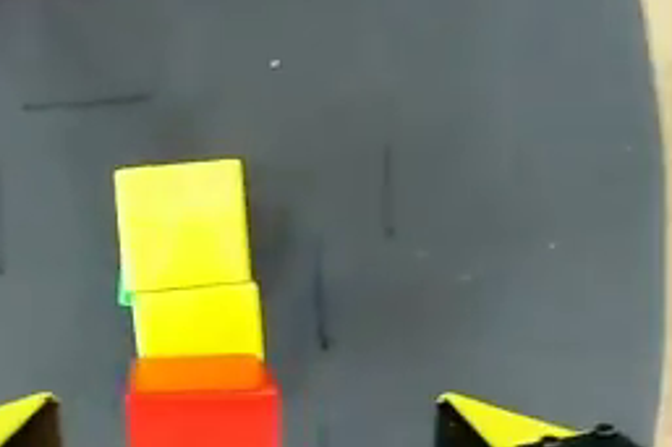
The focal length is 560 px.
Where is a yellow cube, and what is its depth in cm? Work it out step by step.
Location: (184, 320)
Edge pixels: (134, 320), (260, 320)
Size in pixels = 260 − 134 = 126 px
Physical size ≈ 3.1 cm
Distance from the camera = focal length × physical size ÷ size in pixels = 560 × 3.1 ÷ 126 = 13.8 cm
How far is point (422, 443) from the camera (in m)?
0.237
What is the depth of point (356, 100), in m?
0.234
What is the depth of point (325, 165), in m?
0.231
